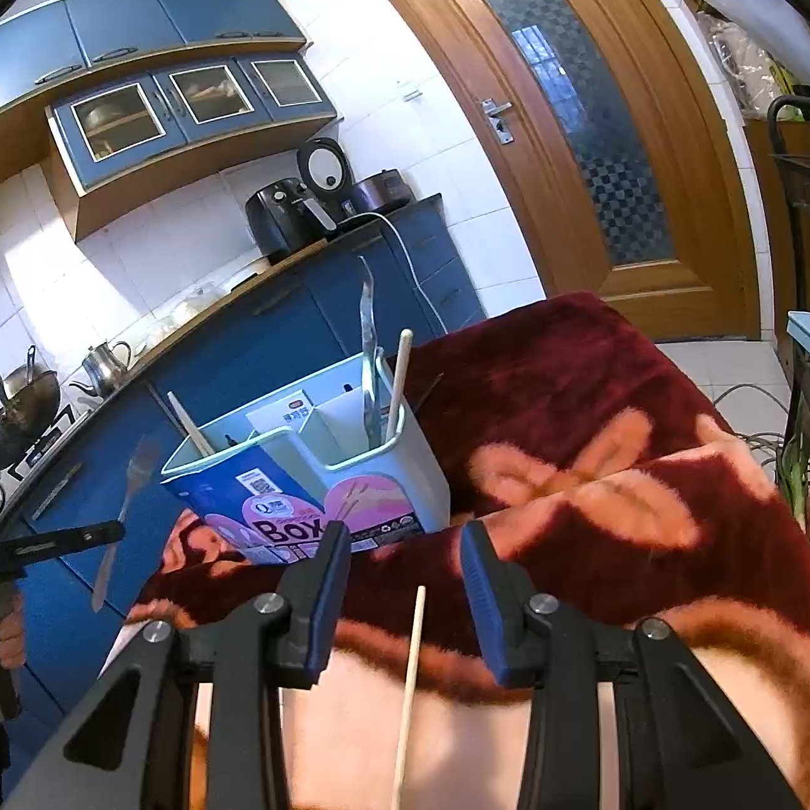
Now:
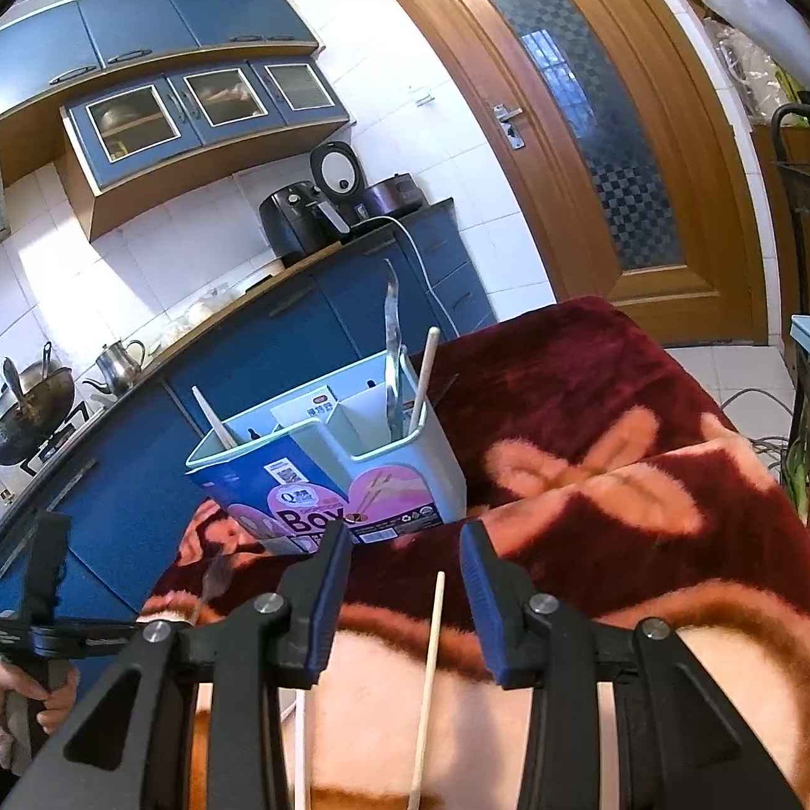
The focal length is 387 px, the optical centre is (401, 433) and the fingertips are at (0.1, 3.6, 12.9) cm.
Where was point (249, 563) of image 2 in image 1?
[231, 572]
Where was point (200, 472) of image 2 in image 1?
[175, 482]
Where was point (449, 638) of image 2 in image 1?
[429, 657]
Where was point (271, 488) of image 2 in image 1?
[245, 499]
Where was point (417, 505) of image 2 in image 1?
[396, 515]
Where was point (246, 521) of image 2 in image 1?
[223, 530]
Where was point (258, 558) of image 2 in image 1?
[239, 567]
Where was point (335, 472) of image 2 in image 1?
[309, 482]
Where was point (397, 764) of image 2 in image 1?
[379, 786]
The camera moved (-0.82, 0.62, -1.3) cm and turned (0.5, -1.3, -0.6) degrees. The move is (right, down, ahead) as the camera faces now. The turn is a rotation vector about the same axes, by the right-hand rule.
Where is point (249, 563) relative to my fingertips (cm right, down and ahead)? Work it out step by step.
Same point in image 1: (231, 572)
Lens distortion: too large to triangulate
Depth by eye ≈ 31.9 cm
Right of the camera ≈ -13.8 cm
Down from the camera ≈ 11.9 cm
Offset = (right, down, depth) - fingertips = (-13.8, 11.9, 31.9) - (0.1, 3.6, 12.9) = (-13.9, 8.3, 19.0) cm
Between the fingers? no
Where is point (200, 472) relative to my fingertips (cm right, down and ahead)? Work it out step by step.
Same point in image 1: (175, 482)
Lens distortion: too large to triangulate
Depth by eye ≈ 25.7 cm
Right of the camera ≈ -14.8 cm
Down from the camera ≈ 2.9 cm
Offset = (right, down, depth) - fingertips = (-14.8, 2.9, 25.7) - (0.1, 3.6, 12.9) = (-14.9, -0.7, 12.8) cm
Between the fingers? no
